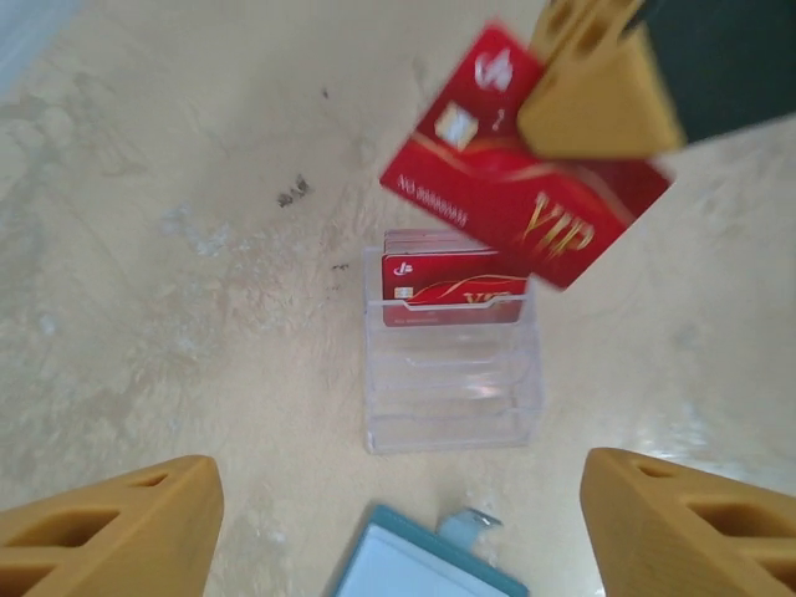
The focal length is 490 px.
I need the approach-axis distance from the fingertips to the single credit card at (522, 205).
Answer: Close to 8.2 cm.
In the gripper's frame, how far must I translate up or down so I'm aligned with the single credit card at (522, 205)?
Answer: It's 3.0 cm up.
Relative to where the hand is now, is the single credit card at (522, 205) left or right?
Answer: Hmm, right.
